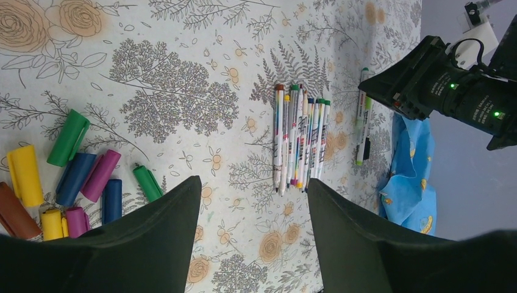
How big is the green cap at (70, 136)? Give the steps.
Actual size ≈ 4.0 cm
Opposite edges: (56, 165), (81, 114)
Size in the image = sqrt((81 - 56)^2 + (165 - 114)^2) = 57 px
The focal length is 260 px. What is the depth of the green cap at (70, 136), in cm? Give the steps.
Distance = focal length * actual size / size in the image = 260 * 4.0 / 57 = 18.2 cm
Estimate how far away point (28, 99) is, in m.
0.179
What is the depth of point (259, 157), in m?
0.319
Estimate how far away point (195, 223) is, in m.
0.136
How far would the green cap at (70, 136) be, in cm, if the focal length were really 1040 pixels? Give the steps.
Distance = focal length * actual size / size in the image = 1040 * 4.0 / 57 = 73.0 cm
